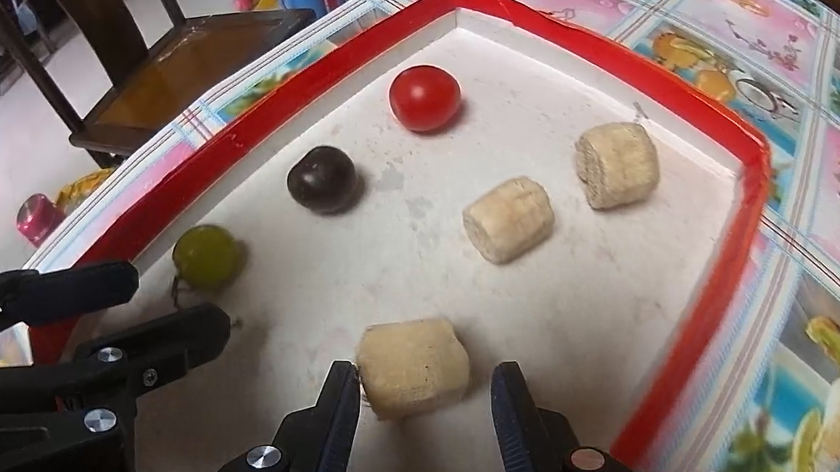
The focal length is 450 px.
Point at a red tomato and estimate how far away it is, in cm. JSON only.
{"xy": [425, 98], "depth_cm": 18.4}
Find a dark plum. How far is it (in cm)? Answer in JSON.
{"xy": [323, 179], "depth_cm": 16.9}
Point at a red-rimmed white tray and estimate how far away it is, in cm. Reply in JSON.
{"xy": [749, 179], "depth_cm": 15.7}
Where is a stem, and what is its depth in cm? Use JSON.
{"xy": [177, 291], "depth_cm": 17.2}
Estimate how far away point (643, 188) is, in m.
0.153
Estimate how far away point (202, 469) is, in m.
0.134
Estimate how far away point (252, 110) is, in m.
0.185
